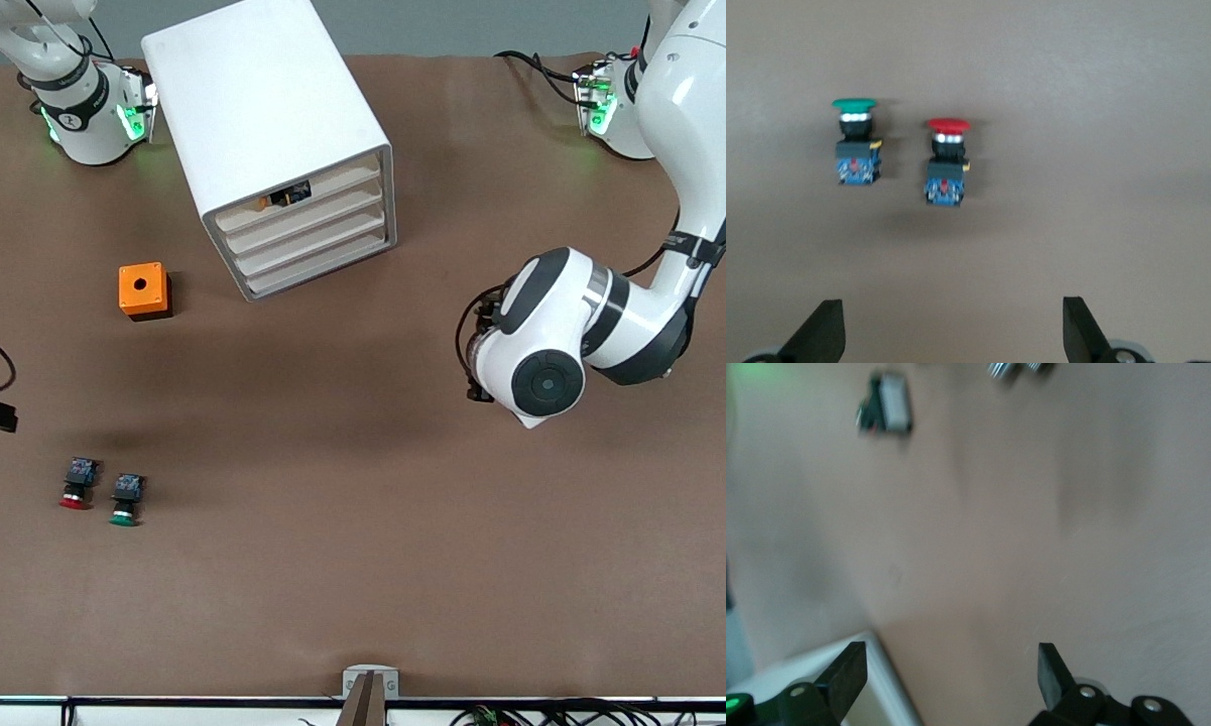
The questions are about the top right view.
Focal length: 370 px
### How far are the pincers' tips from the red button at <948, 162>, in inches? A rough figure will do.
Estimated at 7 in.

